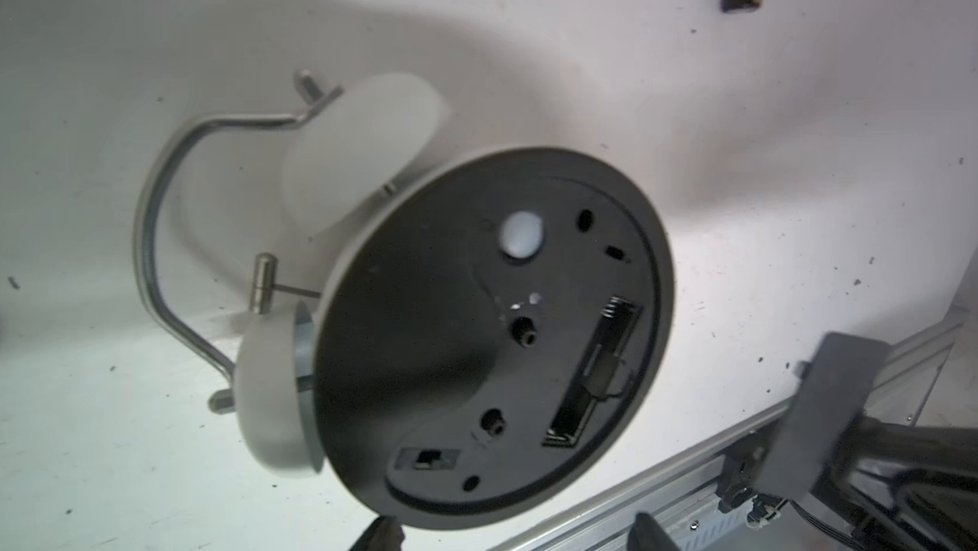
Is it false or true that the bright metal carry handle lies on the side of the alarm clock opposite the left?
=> False
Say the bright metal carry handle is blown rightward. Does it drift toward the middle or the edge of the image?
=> The middle
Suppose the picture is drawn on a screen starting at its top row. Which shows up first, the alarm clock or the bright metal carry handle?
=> The bright metal carry handle
